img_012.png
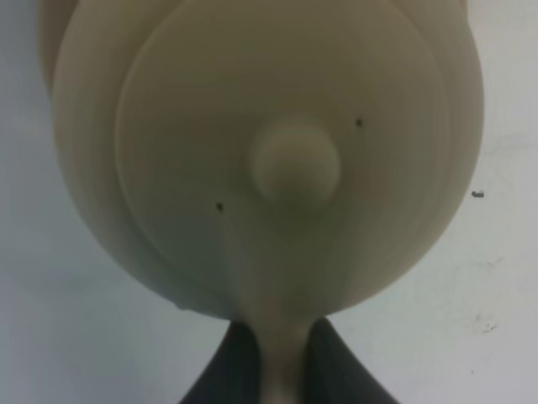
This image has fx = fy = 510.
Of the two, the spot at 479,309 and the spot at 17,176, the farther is the spot at 479,309.
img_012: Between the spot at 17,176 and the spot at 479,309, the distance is 17 centimeters.
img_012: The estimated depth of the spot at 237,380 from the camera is 9 centimeters.
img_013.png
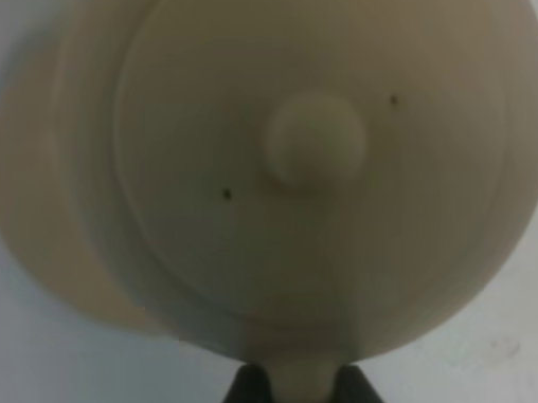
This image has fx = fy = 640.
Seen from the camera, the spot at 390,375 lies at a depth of 24 centimeters.
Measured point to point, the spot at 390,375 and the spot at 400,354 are 1 centimeter apart.
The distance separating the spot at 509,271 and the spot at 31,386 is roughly 18 centimeters.
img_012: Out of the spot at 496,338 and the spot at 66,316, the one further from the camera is the spot at 496,338.
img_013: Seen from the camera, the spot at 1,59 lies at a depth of 19 centimeters.
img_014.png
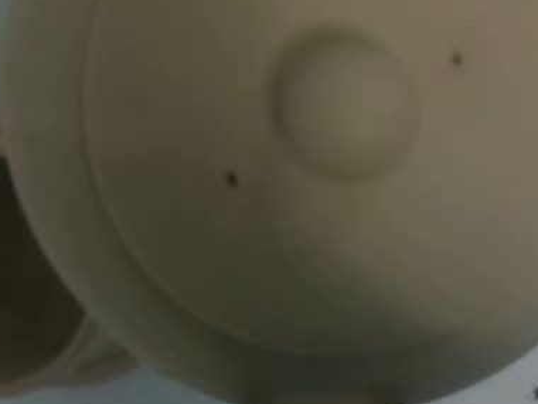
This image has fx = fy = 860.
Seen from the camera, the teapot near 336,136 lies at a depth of 10 centimeters.
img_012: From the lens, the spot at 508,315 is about 20 centimeters away.
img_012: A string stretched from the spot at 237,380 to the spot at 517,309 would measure 15 centimeters.
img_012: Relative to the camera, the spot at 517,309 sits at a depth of 20 centimeters.
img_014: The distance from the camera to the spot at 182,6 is 10 centimeters.
